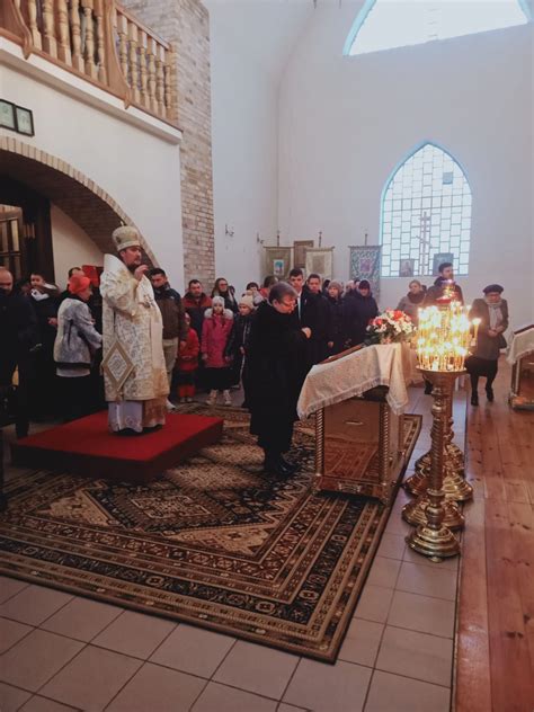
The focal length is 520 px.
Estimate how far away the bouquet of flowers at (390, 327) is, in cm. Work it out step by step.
Opposite edges: (366, 328), (415, 327)
Real span ≈ 36.5 cm
Span in the image = √((415 - 366)² + (328 - 327)²) = 49 px
Distance from the camera = focal length × real span / span in the image = 520 × 36.5 / 49 = 387.3 cm
